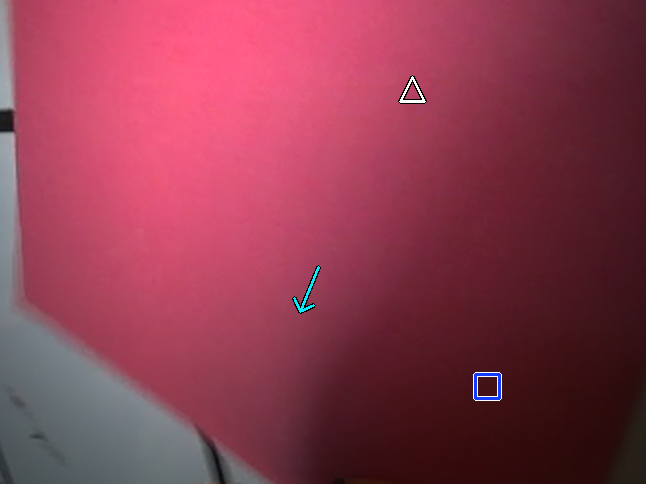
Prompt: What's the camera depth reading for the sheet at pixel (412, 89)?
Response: 7.1 centimetres.

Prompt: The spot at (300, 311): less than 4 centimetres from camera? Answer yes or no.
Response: No.

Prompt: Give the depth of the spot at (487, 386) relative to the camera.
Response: 7.8 centimetres.

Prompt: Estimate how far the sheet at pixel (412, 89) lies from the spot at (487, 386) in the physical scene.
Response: 3.0 centimetres.

